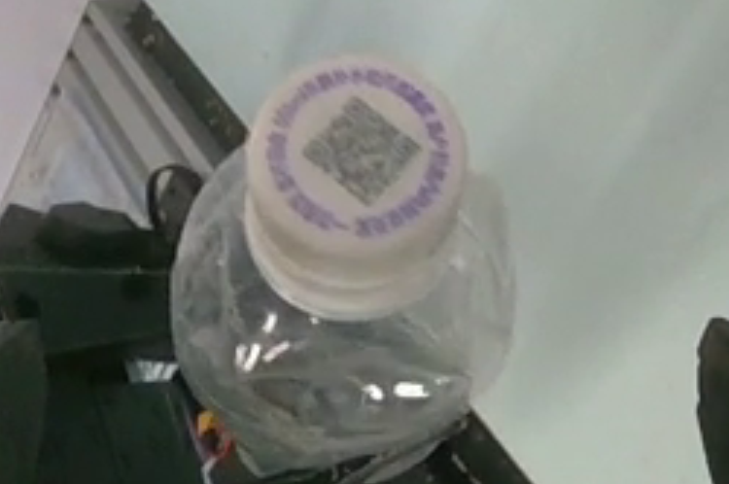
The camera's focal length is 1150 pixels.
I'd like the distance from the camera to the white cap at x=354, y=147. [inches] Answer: About 6.0in from the camera.
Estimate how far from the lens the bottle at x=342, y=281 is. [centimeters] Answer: 16.1cm or so.
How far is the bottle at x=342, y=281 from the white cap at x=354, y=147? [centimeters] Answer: Somewhere around 2.0cm.
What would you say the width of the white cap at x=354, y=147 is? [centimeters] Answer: It measures about 2.8cm.
